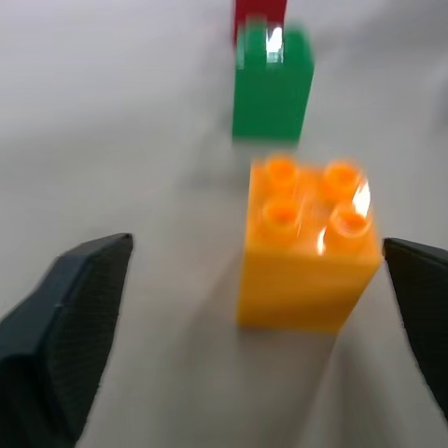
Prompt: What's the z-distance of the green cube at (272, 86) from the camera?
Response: 15.9 cm

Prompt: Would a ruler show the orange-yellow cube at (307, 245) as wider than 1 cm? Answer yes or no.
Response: yes

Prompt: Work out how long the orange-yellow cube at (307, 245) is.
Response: 4.9 cm

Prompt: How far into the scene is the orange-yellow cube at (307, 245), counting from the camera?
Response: 9.0 cm

